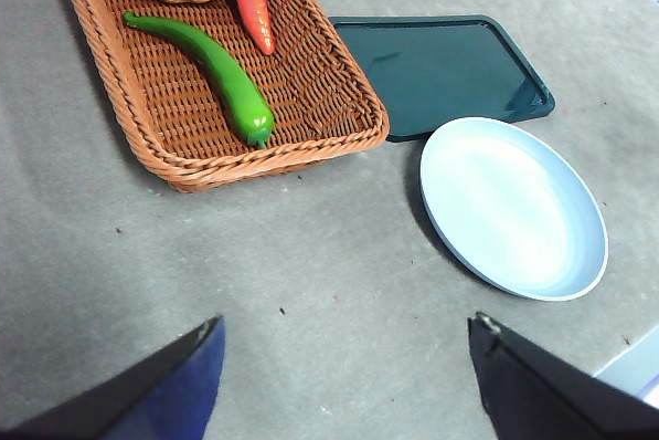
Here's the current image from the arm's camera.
1. If I nudge the pepper at (x=214, y=69) horizontally to decrease its separation from the gripper, does it move left or right?
Right.
2. To get the wicker basket at (x=163, y=157) centred in the shot as soon as possible, should the camera turn left or right?
Left.
